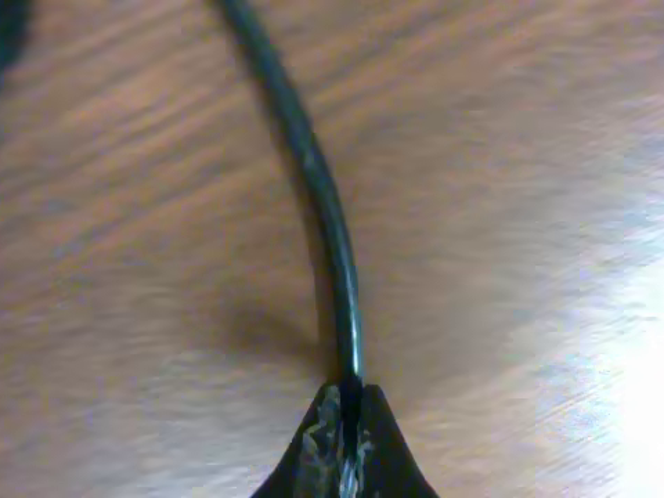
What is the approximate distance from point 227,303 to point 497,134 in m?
0.068

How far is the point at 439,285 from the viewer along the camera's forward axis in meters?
0.096

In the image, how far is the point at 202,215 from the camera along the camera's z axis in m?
0.096

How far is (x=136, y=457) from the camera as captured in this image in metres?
0.101

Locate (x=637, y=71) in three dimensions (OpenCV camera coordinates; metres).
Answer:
(0.065, -0.038, 0.091)

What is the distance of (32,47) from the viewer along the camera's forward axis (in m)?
0.093

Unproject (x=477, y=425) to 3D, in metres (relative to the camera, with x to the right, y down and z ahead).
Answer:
(0.033, 0.040, 0.099)

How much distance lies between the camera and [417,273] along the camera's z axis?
9.6 cm

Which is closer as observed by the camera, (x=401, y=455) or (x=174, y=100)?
(x=401, y=455)

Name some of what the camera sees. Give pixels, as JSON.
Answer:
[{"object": "black cable", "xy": [318, 181]}]

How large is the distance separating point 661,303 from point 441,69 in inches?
2.81

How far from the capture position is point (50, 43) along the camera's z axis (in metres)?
0.093

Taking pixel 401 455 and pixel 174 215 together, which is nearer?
pixel 401 455

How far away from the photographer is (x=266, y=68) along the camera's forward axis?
0.092 meters

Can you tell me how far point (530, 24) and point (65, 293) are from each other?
113 millimetres

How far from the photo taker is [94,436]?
0.101 metres
